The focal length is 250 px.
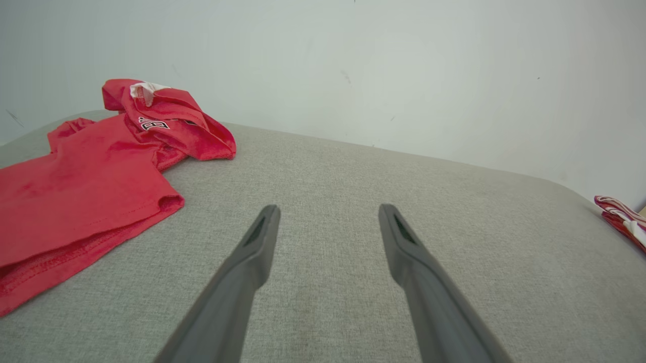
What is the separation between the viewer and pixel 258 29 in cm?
54.8

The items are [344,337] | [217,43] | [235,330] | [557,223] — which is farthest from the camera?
[217,43]

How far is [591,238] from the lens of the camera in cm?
30.8

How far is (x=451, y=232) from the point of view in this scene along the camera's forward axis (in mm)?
261

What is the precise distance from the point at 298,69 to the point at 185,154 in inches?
16.44

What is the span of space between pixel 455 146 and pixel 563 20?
38.9cm

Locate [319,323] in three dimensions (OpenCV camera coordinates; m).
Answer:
(-0.001, 0.100, 0.163)

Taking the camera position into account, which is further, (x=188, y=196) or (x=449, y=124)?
(x=449, y=124)

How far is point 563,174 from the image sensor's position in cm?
78.1

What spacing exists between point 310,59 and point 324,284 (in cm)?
54.2

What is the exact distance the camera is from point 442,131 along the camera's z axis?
69.7 centimetres

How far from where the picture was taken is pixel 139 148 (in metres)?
0.25

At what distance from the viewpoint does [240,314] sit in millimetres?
68

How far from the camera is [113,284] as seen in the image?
15.6 centimetres

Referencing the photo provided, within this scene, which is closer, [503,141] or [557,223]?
[557,223]

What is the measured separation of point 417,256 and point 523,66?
800mm

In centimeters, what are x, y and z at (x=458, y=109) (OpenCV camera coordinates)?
(37.1, -17.7, 67.0)

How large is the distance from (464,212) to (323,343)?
0.23 metres

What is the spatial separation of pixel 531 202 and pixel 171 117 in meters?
0.49

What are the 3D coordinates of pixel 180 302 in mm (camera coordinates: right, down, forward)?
(-91, 83, 158)

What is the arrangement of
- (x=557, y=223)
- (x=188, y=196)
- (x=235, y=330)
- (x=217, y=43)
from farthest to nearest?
(x=217, y=43)
(x=557, y=223)
(x=188, y=196)
(x=235, y=330)

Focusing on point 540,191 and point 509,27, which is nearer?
point 540,191

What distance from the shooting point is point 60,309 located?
0.14 meters
